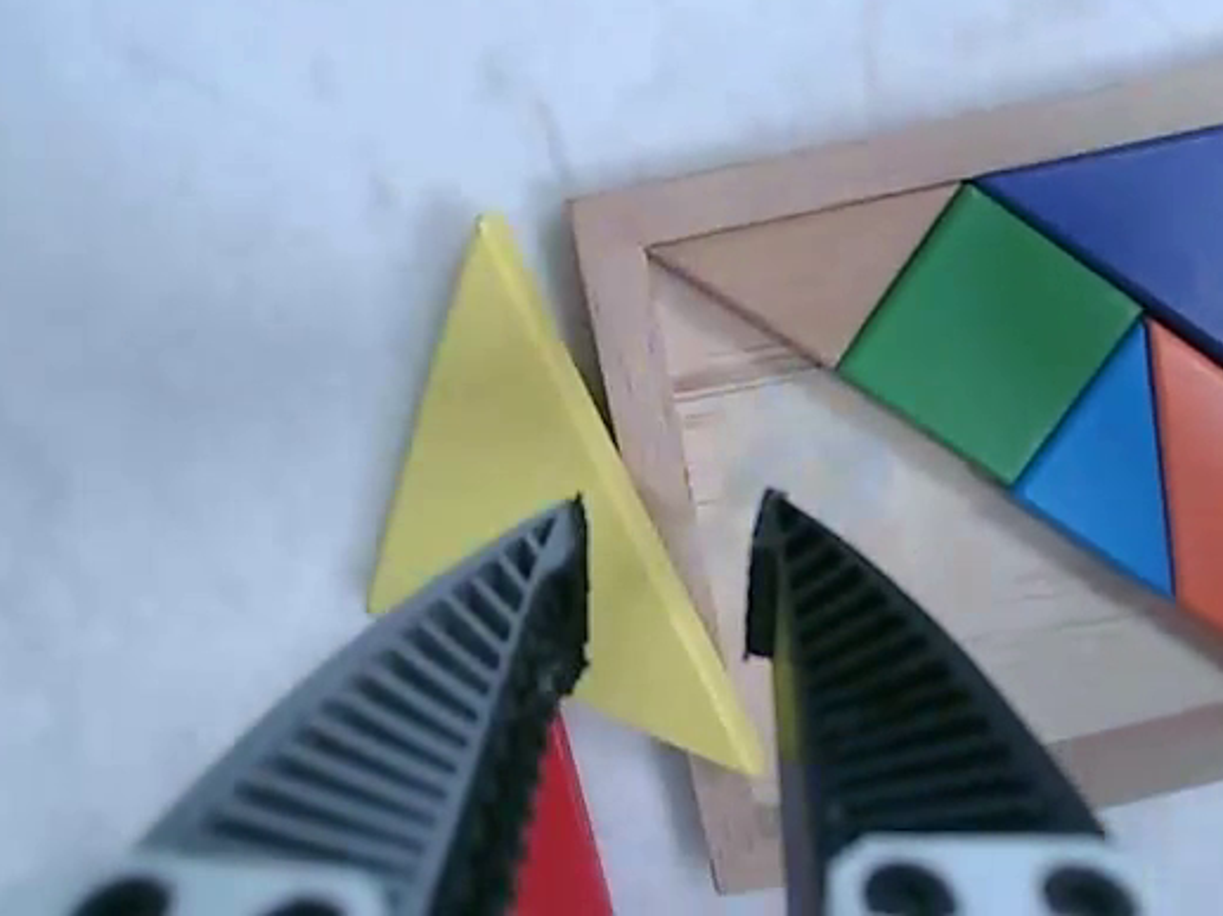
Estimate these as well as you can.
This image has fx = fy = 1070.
Can you tell how far the dark blue triangle seen at [1183, 242] is from the camera in meters? Tell me briefly.
=> Its depth is about 0.163 meters.
Give the 3D distance separating the dark blue triangle seen at [1183, 242] and the square wooden tray seen at [935, 162]. (in meters) Tell me briefly.
=> Just about 0.040 meters.
Looking at the green square, how wide is it in meters? Tell me briefly.
=> 0.034 meters wide.
If you stretched a string from the wood-coloured triangle seen at [805, 266] straight to the green square seen at [987, 332], how long would it be in meters? Tell me briefly.
=> They're about 0.030 meters apart.
